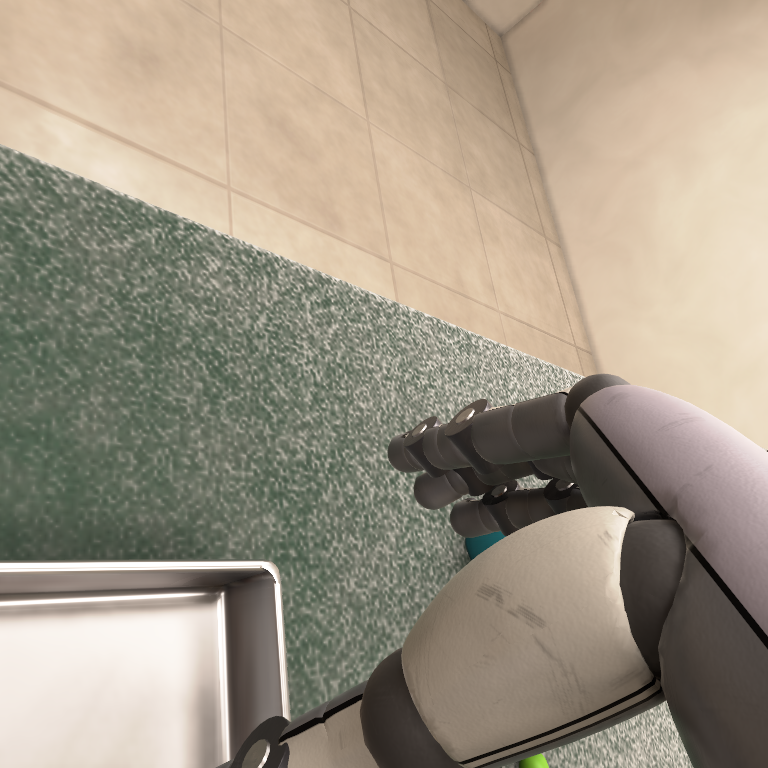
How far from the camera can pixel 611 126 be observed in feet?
10.26

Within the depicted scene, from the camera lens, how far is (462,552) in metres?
0.50

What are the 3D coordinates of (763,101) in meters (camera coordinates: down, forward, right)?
(-1.171, 2.637, 1.573)

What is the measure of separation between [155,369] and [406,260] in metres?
1.81

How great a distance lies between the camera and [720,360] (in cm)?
256.6

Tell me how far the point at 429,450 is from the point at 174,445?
0.23 m

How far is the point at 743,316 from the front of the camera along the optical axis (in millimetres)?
2536

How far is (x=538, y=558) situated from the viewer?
0.258 ft

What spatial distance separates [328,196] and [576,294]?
1.60m

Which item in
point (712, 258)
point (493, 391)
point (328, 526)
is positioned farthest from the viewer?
point (712, 258)

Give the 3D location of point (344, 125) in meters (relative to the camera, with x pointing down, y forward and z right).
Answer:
(-0.875, 2.152, -0.134)

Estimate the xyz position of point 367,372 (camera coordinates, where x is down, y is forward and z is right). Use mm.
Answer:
(-9, 502, -13)

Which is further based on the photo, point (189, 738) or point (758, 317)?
point (758, 317)

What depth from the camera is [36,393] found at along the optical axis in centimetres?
31.4

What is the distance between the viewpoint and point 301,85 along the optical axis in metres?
2.05

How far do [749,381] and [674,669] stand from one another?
2.79 meters

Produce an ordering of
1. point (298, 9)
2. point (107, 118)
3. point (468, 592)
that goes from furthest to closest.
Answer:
1. point (298, 9)
2. point (107, 118)
3. point (468, 592)

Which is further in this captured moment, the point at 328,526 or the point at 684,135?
the point at 684,135

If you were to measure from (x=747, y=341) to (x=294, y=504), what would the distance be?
2.59 m

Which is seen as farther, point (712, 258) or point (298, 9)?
point (712, 258)

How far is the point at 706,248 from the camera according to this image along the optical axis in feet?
8.82

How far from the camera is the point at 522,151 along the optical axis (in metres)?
3.32

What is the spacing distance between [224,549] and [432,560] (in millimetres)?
177
